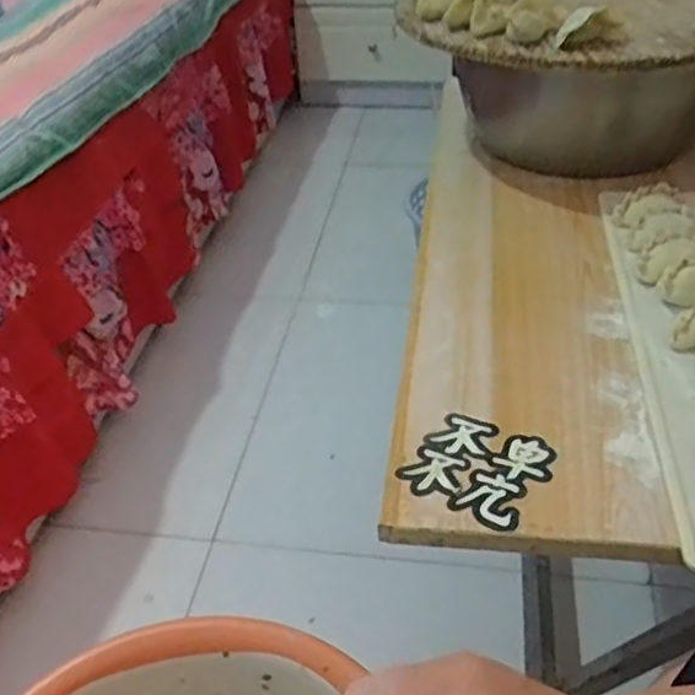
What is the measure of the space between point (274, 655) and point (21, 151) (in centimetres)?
77.7

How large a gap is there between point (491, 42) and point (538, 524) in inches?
15.82

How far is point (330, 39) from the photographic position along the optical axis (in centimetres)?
226.1

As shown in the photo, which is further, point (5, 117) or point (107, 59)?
point (107, 59)

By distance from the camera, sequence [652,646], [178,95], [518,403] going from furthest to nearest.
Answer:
[178,95], [652,646], [518,403]

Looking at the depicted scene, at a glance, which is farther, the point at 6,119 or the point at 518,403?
the point at 6,119

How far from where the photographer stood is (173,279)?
139.3 cm

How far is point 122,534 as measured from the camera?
3.609ft

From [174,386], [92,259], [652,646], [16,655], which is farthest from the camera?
[174,386]

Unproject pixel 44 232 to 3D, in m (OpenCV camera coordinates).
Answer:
(-0.403, -0.150, 1.026)

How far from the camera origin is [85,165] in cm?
113.6

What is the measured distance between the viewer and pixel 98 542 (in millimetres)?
1084

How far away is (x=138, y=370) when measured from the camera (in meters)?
1.27

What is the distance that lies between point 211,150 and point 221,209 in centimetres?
12.0

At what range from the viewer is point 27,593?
39.13 inches

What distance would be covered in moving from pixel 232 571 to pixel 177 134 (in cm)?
85.6

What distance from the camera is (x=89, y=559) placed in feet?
3.50

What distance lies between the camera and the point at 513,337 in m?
0.53

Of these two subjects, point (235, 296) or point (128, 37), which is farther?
point (235, 296)

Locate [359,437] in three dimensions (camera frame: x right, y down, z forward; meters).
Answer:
(0.018, 0.144, 1.177)

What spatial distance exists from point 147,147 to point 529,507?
3.683 feet

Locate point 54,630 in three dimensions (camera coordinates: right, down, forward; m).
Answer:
(-0.390, 0.378, 0.981)

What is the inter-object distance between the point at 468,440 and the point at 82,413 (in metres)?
0.81
